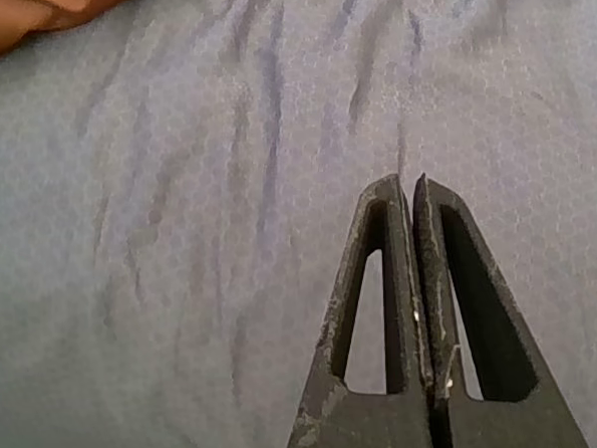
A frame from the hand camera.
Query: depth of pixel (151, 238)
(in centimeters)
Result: 28.0
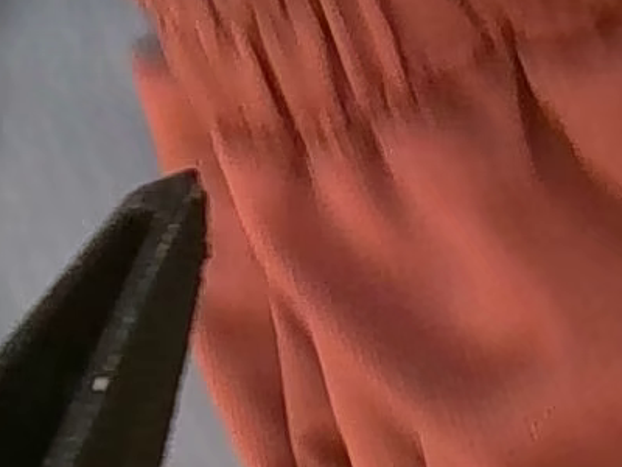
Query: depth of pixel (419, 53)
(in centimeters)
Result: 16.6
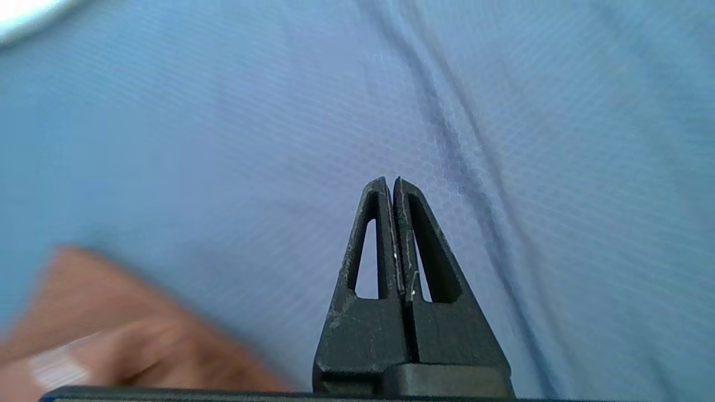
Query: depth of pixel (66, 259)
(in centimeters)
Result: 28.9
